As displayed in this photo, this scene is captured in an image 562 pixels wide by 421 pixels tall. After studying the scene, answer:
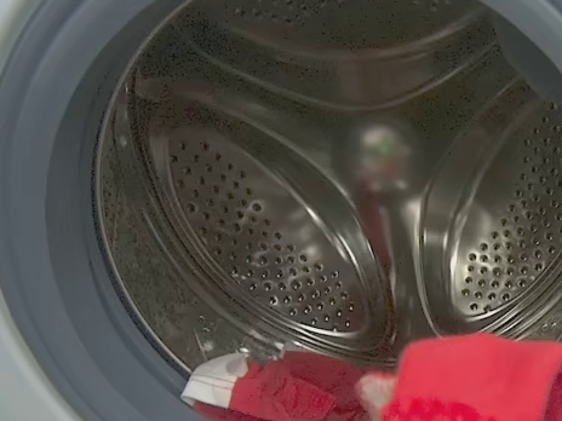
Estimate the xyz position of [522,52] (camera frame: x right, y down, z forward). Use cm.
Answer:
(11.7, -8.1, 28.8)

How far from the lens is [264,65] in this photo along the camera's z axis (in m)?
0.631

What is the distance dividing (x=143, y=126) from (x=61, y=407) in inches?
15.56

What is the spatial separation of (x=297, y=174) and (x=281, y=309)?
6.16 inches

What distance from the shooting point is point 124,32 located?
11.75 inches

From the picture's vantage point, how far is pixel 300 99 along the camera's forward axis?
24.95 inches

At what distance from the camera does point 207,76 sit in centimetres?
66.1

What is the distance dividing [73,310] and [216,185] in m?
0.363

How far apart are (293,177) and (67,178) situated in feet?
1.141

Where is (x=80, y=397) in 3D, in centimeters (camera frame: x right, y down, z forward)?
(-10.4, 10.1, 34.9)

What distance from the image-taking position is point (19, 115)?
1.023 ft

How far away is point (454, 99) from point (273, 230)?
0.241 m

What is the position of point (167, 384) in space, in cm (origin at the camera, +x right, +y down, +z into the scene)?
(-6.9, 10.9, 39.5)

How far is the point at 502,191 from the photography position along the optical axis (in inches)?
24.37

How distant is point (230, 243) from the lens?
70.6 centimetres

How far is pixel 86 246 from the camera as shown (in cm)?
37.1

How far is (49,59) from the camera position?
0.302 m

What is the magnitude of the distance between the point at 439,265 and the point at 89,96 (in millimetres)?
434
